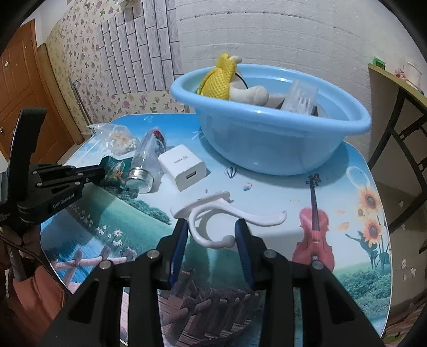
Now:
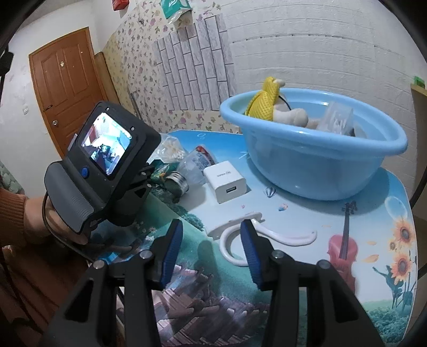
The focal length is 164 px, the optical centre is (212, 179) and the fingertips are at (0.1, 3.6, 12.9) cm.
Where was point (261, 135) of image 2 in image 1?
[218, 115]
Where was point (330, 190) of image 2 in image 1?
[293, 165]
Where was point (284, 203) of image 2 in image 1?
[248, 182]
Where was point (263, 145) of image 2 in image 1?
[220, 124]
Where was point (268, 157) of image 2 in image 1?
[227, 136]
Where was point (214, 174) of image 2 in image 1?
[171, 161]
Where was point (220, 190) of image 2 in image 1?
[180, 178]
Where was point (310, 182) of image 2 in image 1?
[273, 159]
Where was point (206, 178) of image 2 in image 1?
[162, 166]
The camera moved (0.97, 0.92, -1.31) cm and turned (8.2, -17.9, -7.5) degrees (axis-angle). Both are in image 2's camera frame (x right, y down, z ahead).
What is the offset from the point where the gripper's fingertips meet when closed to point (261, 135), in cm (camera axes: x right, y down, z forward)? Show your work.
Match in image 1: (218, 115)
Lens distortion: too large to triangulate
Estimated depth ≈ 13.3 cm
Right of the camera ≈ 4.3 cm
Down from the camera ≈ -3.8 cm
From the fingertips = (right, down, depth) - fingertips = (4.3, -3.8, 13.3) - (0.1, 3.6, 12.9) = (4.2, -7.4, 0.4) cm
Between the fingers? no
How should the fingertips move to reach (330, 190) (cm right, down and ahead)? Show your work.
Match in image 1: (293, 165)
Lens distortion: too large to triangulate
Estimated depth ≈ 12.9 cm
Right of the camera ≈ 11.5 cm
Down from the camera ≈ 1.1 cm
From the fingertips = (right, down, depth) - fingertips = (11.5, 1.1, 12.9) - (0.1, 3.6, 12.9) = (11.4, -2.5, 0.0) cm
Between the fingers? no
